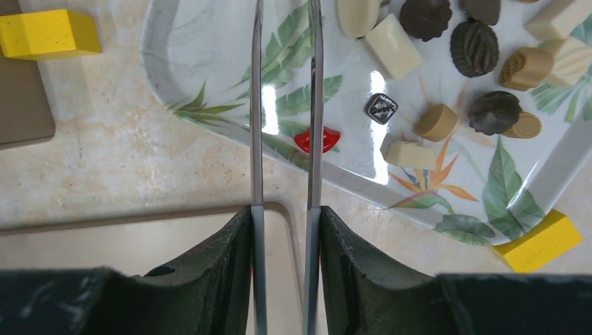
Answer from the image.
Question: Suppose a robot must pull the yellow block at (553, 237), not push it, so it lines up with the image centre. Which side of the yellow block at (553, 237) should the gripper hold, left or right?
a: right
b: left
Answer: b: left

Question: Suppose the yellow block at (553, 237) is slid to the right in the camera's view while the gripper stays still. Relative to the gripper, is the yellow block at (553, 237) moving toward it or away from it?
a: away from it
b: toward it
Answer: a: away from it

